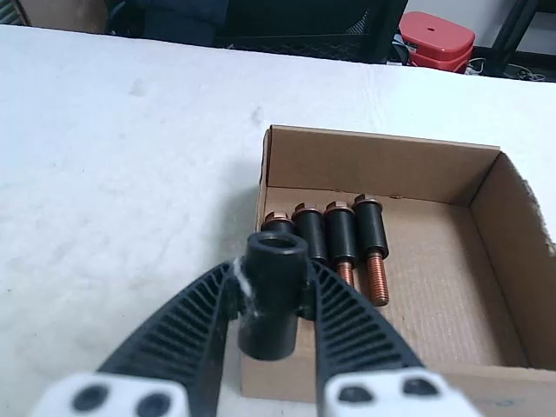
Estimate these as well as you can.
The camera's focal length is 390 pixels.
> need distance the black sleeve seen at (274, 290) to the cardboard box seen at (486, 260)
In mm, please.
177mm.
> Is it more than 50mm from the camera to the black sleeve seen at (274, 290)?
Yes.
> What's the camera's distance to the point at (435, 35) in mm?
1137mm.
